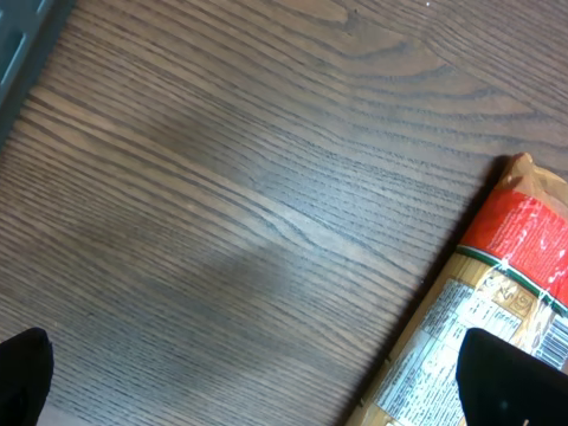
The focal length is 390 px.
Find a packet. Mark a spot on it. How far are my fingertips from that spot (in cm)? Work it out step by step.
Where the fingertips would meet: at (244, 349), depth: about 9.5 cm
Packet: at (533, 270), depth: about 20.4 cm
Forward = object depth - fingertip depth = 20.4 - 9.5 = 10.9 cm
Right of the fingertips: about 15.3 cm
Down from the fingertips: about -0.3 cm
Distance = sqrt(forward^2 + right^2 + down^2) = sqrt(10.9^2 + 15.3^2 + (-0.3)^2) = 18.8 cm
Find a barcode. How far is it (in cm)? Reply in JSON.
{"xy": [563, 331], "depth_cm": 20.8}
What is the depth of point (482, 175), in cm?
23.4
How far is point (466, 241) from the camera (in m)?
0.22
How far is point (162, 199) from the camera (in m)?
0.22
